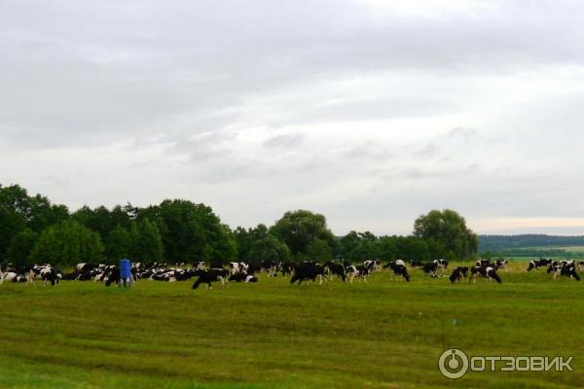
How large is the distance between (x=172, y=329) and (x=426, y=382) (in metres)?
14.4

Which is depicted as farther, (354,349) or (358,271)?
(358,271)

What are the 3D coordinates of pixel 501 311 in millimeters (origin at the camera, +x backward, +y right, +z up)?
(-33688, 9448, -5283)

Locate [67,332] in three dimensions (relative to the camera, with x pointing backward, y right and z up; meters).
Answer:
(-31.00, -9.30, -5.71)

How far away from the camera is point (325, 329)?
31.3 m

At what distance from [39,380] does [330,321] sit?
50.1 ft

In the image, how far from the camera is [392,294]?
4362 cm

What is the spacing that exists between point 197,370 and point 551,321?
53.7ft

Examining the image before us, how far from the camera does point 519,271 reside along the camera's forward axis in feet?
227

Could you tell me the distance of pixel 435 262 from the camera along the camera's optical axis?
223 feet

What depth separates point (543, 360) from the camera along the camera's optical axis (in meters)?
23.2

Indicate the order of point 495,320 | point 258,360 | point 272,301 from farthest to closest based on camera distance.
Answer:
point 272,301 > point 495,320 > point 258,360

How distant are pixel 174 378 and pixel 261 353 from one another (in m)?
4.93

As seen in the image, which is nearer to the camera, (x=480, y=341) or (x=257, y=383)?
(x=257, y=383)

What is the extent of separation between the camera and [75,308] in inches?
1532

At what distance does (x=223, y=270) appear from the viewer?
52.4 m

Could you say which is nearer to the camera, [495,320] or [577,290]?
[495,320]

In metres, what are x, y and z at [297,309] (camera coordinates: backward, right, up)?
(-36.06, 0.26, -5.56)

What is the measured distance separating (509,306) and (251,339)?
13.2 metres

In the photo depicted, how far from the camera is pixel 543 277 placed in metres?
57.8

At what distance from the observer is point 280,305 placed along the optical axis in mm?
37625

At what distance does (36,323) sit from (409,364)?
18517mm

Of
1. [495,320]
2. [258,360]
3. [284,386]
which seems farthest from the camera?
[495,320]
